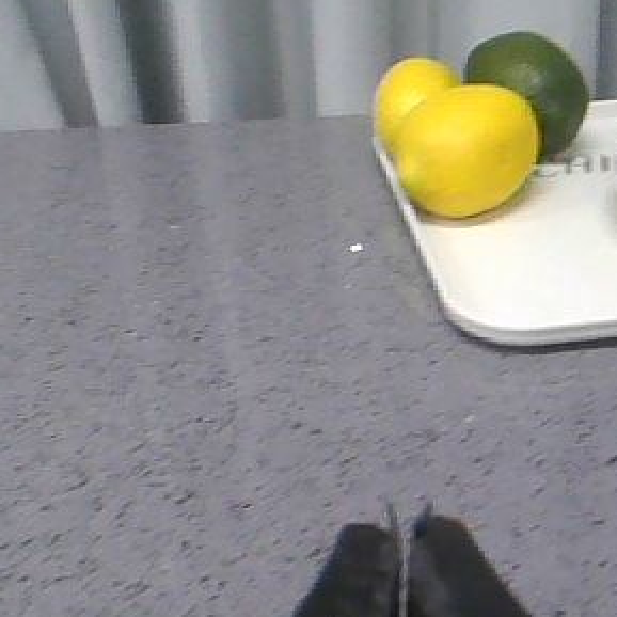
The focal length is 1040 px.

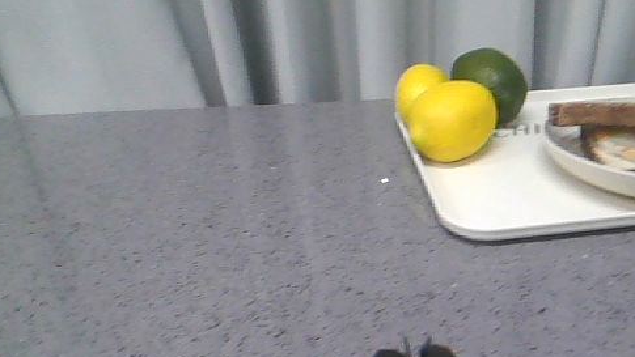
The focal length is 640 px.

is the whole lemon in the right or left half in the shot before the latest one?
Right.
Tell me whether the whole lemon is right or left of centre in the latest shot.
Right.
